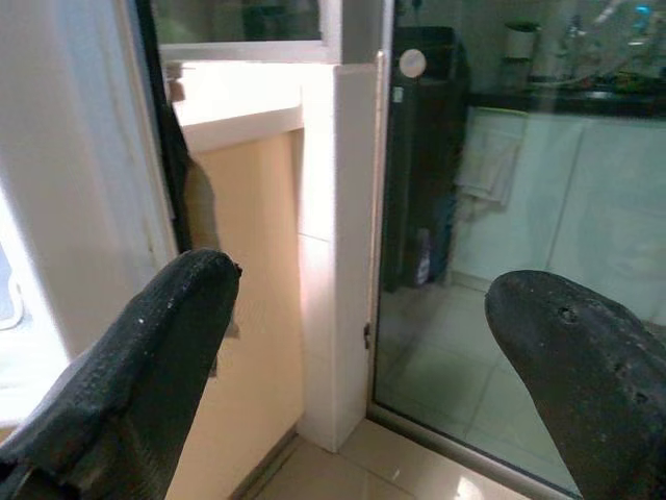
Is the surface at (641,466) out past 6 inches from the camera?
no
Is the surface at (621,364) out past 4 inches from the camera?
no
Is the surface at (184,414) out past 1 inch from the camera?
yes
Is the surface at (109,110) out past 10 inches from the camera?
no
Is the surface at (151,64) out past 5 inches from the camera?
yes
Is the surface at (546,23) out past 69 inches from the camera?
no
